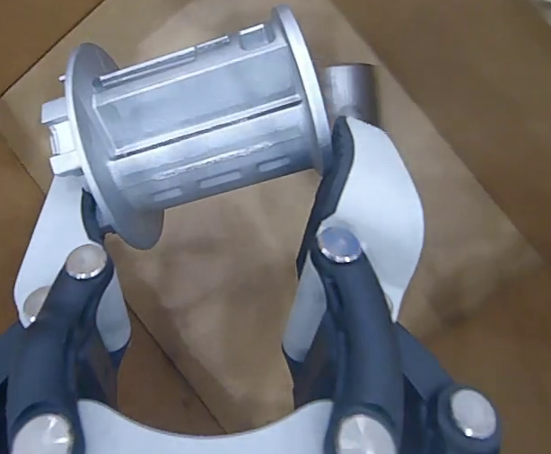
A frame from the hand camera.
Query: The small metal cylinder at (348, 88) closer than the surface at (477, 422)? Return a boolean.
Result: False
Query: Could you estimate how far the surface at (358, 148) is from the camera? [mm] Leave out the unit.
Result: 103
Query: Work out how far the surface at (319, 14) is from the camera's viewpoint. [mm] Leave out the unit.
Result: 243
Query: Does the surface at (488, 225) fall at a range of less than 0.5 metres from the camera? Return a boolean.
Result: True
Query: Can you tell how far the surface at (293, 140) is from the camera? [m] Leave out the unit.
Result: 0.108
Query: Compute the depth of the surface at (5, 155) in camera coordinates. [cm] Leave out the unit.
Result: 25.4
